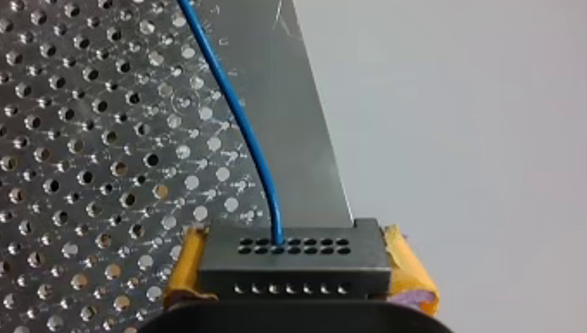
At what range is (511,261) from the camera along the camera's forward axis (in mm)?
370

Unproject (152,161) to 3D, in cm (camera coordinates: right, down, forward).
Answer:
(-8.7, -0.3, 32.0)

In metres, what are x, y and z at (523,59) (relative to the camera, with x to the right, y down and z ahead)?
(0.161, -0.075, 0.369)

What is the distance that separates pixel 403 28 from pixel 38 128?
0.241 metres

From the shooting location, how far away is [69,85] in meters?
0.312

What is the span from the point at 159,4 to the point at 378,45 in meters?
0.145

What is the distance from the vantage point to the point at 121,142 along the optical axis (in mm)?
315

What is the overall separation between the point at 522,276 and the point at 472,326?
0.166 feet

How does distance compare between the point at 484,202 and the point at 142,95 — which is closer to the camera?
the point at 142,95

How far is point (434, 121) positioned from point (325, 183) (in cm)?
9.1

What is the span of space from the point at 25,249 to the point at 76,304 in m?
0.045

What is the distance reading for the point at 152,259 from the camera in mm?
316

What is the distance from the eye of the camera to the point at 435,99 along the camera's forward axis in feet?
1.180

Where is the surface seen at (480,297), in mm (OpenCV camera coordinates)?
(131, 92, 367)

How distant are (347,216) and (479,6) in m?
0.172

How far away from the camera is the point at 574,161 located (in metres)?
0.376

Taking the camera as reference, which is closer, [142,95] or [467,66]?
[142,95]

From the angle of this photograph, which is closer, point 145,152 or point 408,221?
point 145,152

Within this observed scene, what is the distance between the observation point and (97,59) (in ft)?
1.034

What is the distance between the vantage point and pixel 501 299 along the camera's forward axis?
0.370m

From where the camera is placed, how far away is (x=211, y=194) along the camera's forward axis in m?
0.323
